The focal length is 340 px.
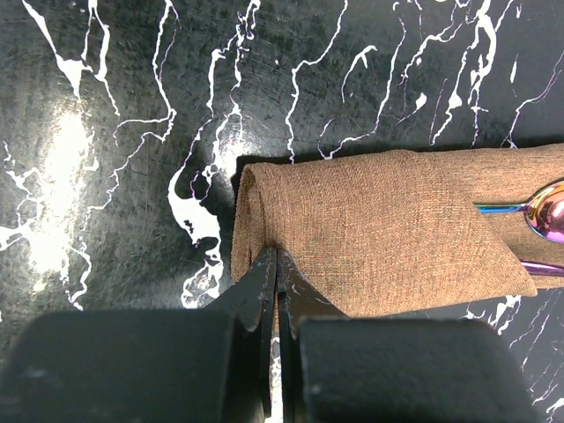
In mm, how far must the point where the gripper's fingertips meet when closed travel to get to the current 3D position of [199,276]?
38

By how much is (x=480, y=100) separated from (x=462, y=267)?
8.8 cm

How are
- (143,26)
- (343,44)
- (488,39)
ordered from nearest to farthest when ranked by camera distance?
(143,26) → (343,44) → (488,39)

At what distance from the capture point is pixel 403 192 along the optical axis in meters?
0.15

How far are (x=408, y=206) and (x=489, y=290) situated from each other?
0.251ft

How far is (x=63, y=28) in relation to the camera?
116mm

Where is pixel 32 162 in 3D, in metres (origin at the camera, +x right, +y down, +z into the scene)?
(-0.092, -0.019, 0.124)

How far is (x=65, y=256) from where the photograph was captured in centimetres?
13.6

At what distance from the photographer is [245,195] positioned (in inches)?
5.68

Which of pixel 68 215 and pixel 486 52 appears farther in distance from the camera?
pixel 486 52

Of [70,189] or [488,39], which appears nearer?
[70,189]

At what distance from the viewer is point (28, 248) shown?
13.1 centimetres

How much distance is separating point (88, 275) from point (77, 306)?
15 mm

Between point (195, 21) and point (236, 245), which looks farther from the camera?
point (236, 245)

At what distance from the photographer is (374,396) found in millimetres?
30

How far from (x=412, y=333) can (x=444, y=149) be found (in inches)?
6.72

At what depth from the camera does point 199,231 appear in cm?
15.1

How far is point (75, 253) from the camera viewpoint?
0.14m

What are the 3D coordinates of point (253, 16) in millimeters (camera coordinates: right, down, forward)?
(-12, -78, 133)

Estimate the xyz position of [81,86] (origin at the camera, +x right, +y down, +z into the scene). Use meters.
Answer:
(-0.072, -0.046, 0.122)

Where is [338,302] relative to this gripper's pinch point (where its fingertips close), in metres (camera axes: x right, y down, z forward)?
(0.027, 0.021, 0.009)

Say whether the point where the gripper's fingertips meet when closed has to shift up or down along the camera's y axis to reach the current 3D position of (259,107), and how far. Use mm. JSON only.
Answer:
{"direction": "up", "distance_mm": 64}

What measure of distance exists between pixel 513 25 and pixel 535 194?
88 millimetres

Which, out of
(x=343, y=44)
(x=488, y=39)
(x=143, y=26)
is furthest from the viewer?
(x=488, y=39)

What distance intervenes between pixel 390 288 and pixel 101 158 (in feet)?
0.45

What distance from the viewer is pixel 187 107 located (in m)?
0.14

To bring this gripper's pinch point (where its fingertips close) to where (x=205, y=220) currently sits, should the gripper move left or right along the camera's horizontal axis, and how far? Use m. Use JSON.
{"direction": "left", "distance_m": 0.032}
